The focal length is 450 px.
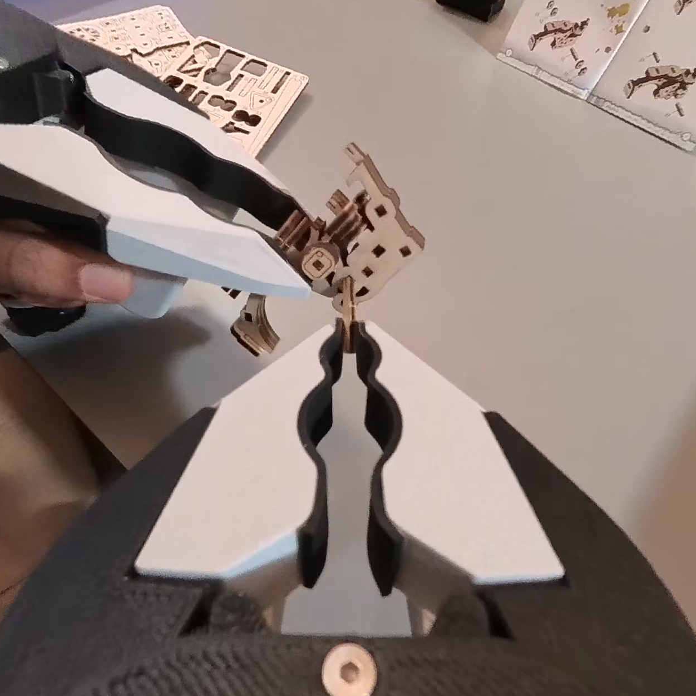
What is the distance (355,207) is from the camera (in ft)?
0.471

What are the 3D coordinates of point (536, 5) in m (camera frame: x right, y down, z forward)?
(0.153, -0.277, 0.370)

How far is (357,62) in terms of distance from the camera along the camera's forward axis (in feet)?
1.234

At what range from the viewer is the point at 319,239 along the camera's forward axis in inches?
6.03

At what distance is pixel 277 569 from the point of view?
0.220 feet

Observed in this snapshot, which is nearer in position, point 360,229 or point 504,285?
point 360,229

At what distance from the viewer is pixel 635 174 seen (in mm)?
327

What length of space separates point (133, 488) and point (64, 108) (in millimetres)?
153

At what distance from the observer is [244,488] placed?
0.250ft

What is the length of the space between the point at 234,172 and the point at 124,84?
51 mm

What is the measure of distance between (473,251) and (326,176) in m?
0.110

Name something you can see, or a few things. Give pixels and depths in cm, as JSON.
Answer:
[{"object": "model", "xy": [355, 233], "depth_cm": 14.8}]

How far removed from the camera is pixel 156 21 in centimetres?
36.3

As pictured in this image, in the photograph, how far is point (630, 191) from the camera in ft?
1.035

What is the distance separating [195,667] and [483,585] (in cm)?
3.8

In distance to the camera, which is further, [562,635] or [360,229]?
[360,229]

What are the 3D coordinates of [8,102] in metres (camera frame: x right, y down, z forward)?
(-0.107, -0.078, 0.146)
